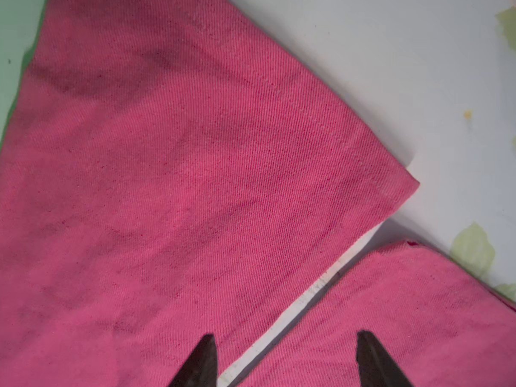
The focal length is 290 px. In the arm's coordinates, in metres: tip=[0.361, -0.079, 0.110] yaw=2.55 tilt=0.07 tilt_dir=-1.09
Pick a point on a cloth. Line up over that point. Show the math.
Cloth: at (189, 175)
Where the gripper would land: (288, 194)
Error right in the picture: about -0.061 m
Error up in the picture: about 0.011 m
Picture right, in the arm's axes = (cos(yaw), sin(yaw)) = (cos(2.55), sin(2.55)) = (-0.830, 0.558)
Picture up, in the arm's axes = (-sin(yaw), cos(yaw)) = (-0.558, -0.830)
Move = error right * picture right + error up * picture up = -0.061 * (-0.830, 0.558) + 0.011 * (-0.558, -0.830) = (0.044, -0.043) m
Target = tip + move = (0.361, -0.079) + (0.044, -0.043) = (0.405, -0.122) m
Distance to move = sqrt(0.044^2 + (-0.043)^2) = 0.062 m
Lined up before moving (within 0.02 m)? 0.062 >= 0.02, so no
